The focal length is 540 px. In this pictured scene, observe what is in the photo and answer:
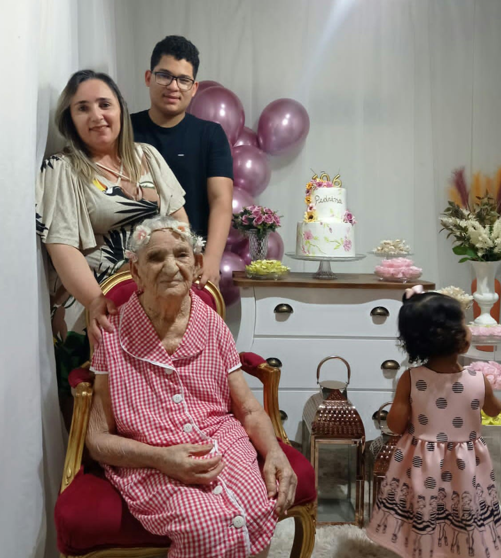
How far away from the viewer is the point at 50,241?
6.75ft

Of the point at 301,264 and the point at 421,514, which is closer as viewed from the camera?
the point at 421,514

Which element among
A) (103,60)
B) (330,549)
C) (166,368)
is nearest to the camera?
(166,368)

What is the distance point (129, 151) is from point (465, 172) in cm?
260

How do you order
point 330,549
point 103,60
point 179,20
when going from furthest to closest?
point 179,20 > point 103,60 > point 330,549

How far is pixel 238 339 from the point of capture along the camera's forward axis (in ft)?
9.49

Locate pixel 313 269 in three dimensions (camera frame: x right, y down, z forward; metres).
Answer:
(0.45, -0.07, 3.87)

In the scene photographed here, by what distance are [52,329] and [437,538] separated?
65.6 inches

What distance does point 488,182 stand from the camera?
12.6ft

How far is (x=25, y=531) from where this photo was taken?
70.2 inches

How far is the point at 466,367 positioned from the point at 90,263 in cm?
151

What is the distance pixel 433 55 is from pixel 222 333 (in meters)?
2.97

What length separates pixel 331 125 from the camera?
387cm

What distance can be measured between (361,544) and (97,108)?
6.92 ft

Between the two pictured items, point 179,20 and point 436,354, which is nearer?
point 436,354

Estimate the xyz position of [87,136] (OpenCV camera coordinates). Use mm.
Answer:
(-657, -574, 2185)

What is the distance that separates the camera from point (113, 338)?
70.8 inches

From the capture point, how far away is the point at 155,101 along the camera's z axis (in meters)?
2.69

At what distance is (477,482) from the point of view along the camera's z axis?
1.81 meters

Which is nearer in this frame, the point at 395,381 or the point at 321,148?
the point at 395,381

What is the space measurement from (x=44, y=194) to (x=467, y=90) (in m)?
3.13

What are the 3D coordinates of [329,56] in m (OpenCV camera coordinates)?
(0.56, -1.58, 3.85)

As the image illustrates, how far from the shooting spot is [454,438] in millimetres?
1833
